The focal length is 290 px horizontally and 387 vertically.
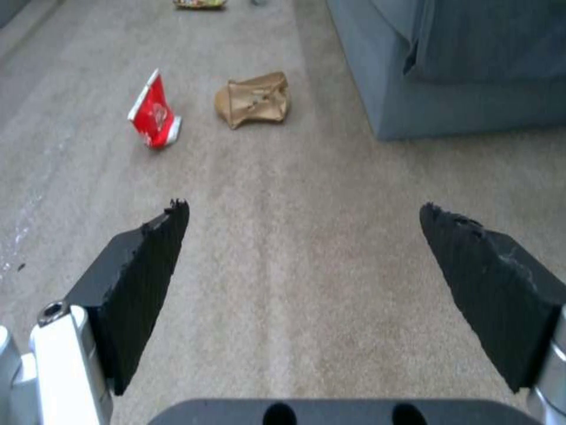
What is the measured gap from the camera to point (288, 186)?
0.557m

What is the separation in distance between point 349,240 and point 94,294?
441 millimetres

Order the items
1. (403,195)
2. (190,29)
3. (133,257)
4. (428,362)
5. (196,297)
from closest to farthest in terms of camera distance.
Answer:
(133,257)
(428,362)
(196,297)
(403,195)
(190,29)

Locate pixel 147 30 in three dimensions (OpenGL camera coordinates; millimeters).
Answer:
(-484, 489, -1009)

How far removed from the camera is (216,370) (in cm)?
38.3

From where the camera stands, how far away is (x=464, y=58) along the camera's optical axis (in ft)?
1.426

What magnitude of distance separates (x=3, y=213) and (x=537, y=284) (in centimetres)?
78.9

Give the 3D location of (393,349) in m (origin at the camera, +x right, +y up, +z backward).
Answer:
(0.147, -0.135, -0.384)

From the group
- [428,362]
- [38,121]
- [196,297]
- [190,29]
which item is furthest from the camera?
[190,29]

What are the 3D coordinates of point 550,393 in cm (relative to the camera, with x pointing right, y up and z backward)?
(6.7, -3.4, -7.2)

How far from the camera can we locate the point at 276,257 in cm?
47.3

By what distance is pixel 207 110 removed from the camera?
71.6cm

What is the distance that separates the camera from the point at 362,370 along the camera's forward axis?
1.221ft

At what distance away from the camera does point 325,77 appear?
2.517 feet

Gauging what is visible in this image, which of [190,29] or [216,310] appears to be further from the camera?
[190,29]

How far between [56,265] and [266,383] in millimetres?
398

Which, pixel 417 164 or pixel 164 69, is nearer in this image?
pixel 417 164

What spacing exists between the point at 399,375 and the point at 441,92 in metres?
0.395

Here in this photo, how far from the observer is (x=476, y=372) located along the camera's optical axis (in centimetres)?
36.2

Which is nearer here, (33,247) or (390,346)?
(390,346)

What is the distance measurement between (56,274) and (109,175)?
189mm

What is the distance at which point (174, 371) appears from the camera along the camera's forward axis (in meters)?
0.385

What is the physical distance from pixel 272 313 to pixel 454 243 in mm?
343
